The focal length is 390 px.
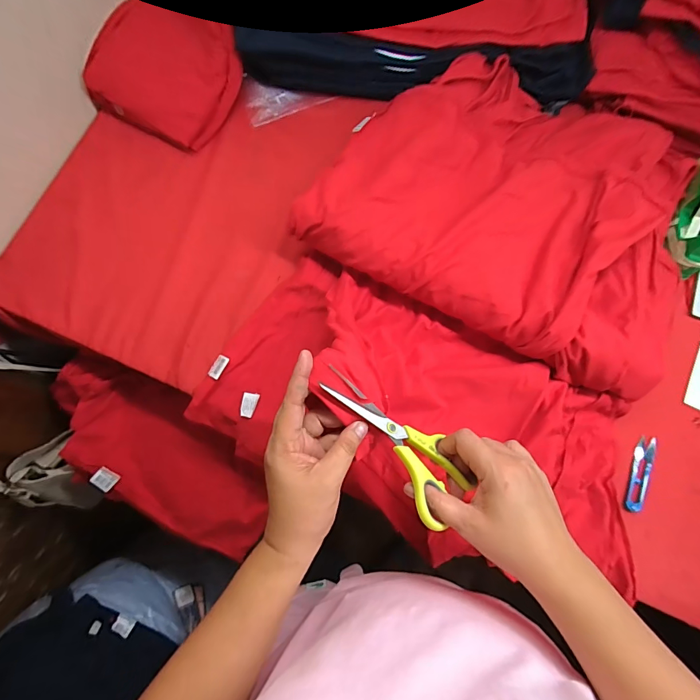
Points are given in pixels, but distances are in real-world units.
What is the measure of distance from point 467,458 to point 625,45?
0.659m

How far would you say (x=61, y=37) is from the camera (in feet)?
1.893

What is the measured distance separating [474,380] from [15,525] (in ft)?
2.815

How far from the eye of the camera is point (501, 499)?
0.324 m

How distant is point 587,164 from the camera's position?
0.564 m

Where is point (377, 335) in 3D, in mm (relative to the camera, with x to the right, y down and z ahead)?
(39, -19, 540)

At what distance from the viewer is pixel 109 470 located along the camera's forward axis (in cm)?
62.9

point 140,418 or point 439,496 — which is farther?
point 140,418

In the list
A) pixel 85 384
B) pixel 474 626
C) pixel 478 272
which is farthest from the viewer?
pixel 85 384

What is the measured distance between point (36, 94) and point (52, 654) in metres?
0.874

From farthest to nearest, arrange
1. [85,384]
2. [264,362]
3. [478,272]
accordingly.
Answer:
1. [85,384]
2. [264,362]
3. [478,272]

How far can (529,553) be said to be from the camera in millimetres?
311

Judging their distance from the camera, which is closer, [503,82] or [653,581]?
[653,581]

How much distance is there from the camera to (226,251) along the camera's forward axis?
2.005ft

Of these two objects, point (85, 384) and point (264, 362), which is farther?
point (85, 384)

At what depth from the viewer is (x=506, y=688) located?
0.248m

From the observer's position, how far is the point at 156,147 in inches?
25.10

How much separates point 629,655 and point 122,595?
0.829 meters

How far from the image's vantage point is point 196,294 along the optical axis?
592 millimetres

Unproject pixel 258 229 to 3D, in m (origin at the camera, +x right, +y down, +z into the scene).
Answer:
(-0.146, -0.191, 0.619)

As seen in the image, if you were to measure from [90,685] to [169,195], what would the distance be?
0.810 m

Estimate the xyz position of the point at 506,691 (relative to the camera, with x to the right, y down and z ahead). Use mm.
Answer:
(98, 214, 244)

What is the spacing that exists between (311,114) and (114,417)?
1.965ft
